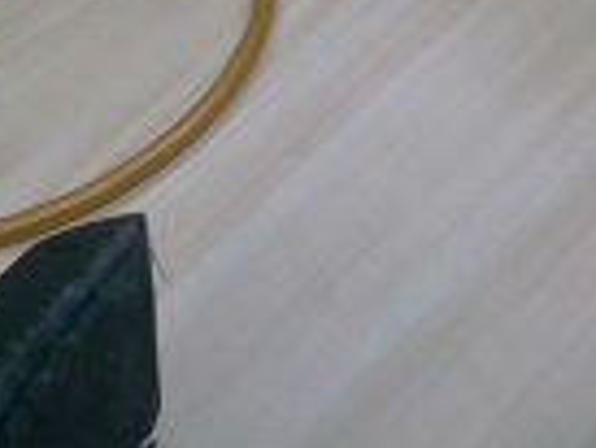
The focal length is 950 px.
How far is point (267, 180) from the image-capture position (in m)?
0.209

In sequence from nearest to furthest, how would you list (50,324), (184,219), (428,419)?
(50,324) < (428,419) < (184,219)

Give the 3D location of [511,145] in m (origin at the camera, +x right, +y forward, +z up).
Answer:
(0.048, 0.209, 0.018)

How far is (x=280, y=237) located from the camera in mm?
200

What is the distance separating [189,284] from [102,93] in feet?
0.195

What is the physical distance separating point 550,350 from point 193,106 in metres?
0.099

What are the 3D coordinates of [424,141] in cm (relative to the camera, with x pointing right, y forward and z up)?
(2.9, 21.1, 1.9)

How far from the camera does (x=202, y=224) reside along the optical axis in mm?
203

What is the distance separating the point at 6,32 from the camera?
240 millimetres

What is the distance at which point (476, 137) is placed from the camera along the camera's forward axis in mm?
211

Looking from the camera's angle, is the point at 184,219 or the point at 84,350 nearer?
the point at 84,350

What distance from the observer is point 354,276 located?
0.632ft

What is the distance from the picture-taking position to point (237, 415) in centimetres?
17.8

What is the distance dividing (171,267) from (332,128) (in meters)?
0.049

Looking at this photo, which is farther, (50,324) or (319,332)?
(319,332)

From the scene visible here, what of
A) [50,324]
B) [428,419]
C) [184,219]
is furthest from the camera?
[184,219]

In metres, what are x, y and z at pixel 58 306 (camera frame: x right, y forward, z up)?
(-0.019, 0.080, -0.007)

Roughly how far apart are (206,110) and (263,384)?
7.0cm

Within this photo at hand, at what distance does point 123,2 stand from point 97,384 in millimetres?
175

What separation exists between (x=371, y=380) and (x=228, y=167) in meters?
0.061

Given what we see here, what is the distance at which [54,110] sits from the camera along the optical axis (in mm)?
226

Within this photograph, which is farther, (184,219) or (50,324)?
(184,219)

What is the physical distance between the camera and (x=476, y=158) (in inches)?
8.17
